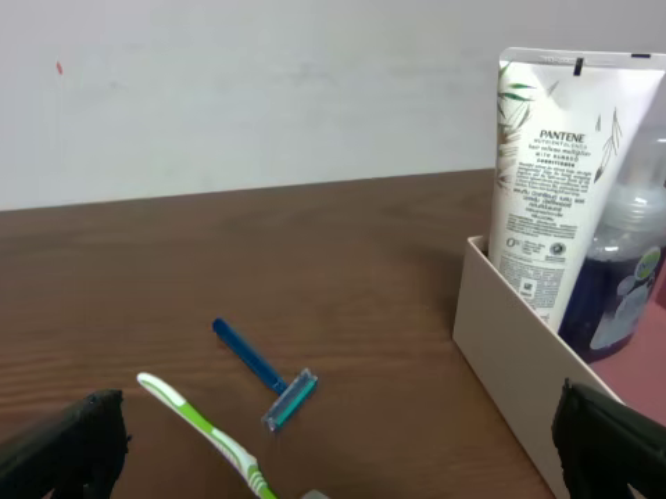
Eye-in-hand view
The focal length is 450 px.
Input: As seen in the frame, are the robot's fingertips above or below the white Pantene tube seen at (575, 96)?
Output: The robot's fingertips appear below the white Pantene tube seen at (575, 96) in the frame.
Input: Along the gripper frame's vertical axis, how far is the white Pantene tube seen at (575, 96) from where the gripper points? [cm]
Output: It's 4 cm up in the gripper's frame.
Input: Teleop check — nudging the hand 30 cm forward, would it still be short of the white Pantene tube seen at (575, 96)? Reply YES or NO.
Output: NO
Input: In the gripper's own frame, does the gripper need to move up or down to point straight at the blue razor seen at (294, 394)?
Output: You'd move down.
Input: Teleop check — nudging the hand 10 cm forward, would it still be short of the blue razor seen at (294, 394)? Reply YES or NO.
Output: YES
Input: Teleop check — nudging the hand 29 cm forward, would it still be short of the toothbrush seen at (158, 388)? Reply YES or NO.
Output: NO
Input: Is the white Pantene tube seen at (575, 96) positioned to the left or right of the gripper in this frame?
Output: Right, no doubt.
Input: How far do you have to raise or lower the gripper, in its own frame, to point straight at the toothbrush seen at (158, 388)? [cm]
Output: You'd move 15 cm down.
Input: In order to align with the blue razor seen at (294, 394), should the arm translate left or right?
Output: Pretty sure it's left.
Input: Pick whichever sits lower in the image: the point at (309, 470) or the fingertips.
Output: In the image, the point at (309, 470) appears lower than the fingertips.
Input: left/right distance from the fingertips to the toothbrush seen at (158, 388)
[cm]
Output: Looks like 12 cm left.
